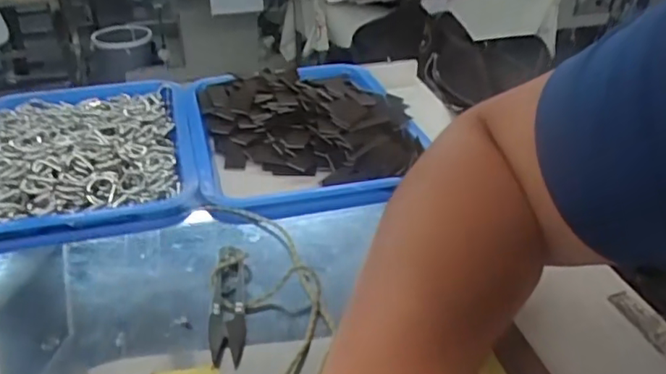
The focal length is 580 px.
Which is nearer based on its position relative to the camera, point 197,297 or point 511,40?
point 197,297

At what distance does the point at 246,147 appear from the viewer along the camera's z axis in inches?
23.43

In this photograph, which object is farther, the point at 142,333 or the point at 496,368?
the point at 142,333

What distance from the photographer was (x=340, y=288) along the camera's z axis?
1.319ft

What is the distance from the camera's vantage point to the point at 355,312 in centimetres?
29.8

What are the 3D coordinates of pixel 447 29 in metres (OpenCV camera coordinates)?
(0.156, -0.217, 0.823)

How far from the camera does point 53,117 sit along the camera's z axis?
608 millimetres

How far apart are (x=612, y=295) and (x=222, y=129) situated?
40.2 cm

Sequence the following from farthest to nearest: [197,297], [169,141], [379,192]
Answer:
[169,141]
[379,192]
[197,297]

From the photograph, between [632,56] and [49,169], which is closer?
[632,56]

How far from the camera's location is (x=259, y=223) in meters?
0.47

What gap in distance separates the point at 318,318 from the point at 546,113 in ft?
0.62

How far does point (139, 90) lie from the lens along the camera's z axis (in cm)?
68.1

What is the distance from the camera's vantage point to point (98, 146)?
55.1 cm

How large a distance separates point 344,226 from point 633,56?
9.22 inches

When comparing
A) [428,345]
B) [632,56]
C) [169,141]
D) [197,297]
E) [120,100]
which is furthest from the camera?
[120,100]

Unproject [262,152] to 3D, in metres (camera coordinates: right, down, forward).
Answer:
(-0.072, -0.035, 0.585)

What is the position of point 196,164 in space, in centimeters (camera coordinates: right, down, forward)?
(-13.0, -2.1, 54.6)

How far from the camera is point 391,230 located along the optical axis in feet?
1.12

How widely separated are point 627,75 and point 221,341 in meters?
0.27

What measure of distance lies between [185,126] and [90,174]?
0.406 feet

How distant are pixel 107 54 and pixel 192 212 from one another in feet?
7.85

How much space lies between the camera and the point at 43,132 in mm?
573
